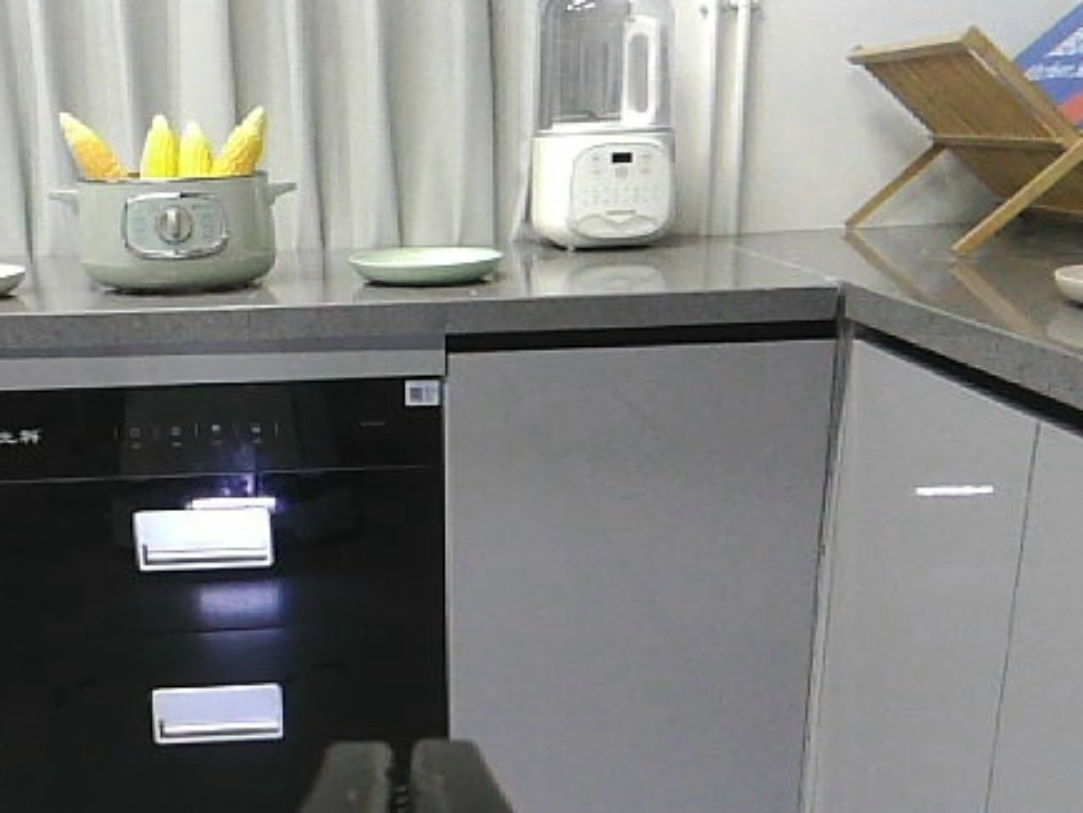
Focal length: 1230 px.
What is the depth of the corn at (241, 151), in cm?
150.7
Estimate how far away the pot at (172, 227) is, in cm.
140.9
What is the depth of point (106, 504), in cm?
147.4
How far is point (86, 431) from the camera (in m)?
1.445
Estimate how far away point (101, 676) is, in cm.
154.7
